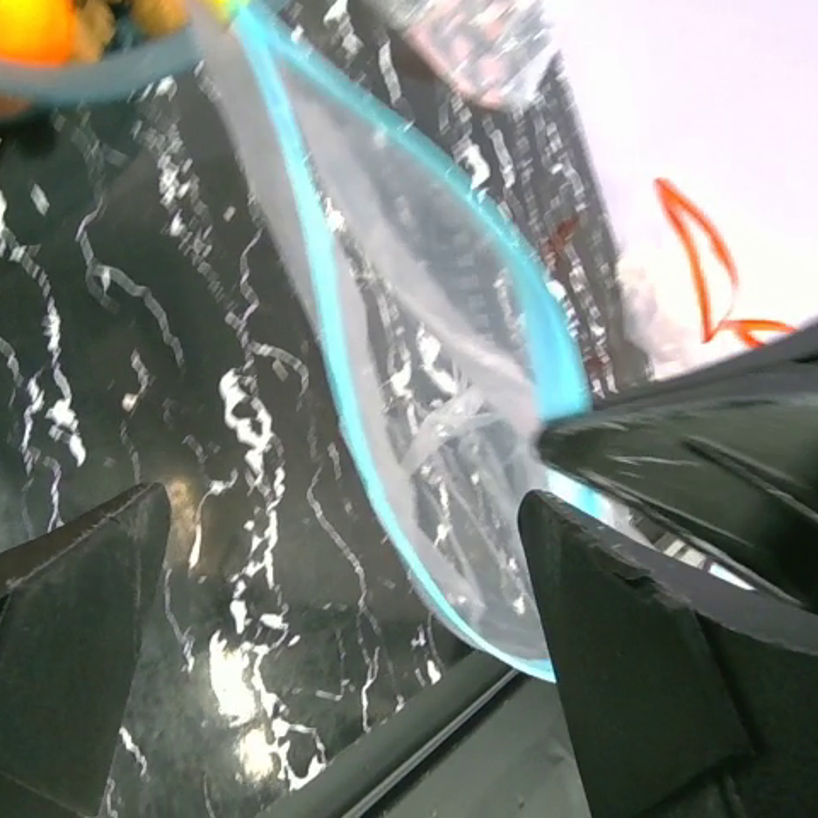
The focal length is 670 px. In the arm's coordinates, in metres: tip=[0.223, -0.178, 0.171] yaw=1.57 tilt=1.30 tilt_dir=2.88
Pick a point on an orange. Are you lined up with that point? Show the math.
Orange: at (29, 33)
Going straight down, the gripper lands at: (59, 559)
Offset right in the picture ~ -0.063 m
Offset up in the picture ~ 0.169 m
Picture right, in the arm's axes = (cos(yaw), sin(yaw)) = (cos(1.57), sin(1.57)) = (0.001, 1.000)
Picture up, in the arm's axes = (-sin(yaw), cos(yaw)) = (-1.000, 0.001)
Move = offset right * picture right + offset up * picture up = -0.063 * (0.001, 1.000) + 0.169 * (-1.000, 0.001) = (-0.169, -0.063) m
New position = tip + move = (0.223, -0.178) + (-0.169, -0.063) = (0.054, -0.241) m
Length of the move = sqrt((-0.169)**2 + (-0.063)**2) = 0.180 m
Lined up (within 0.02 m)? 0.180 >= 0.02, so no
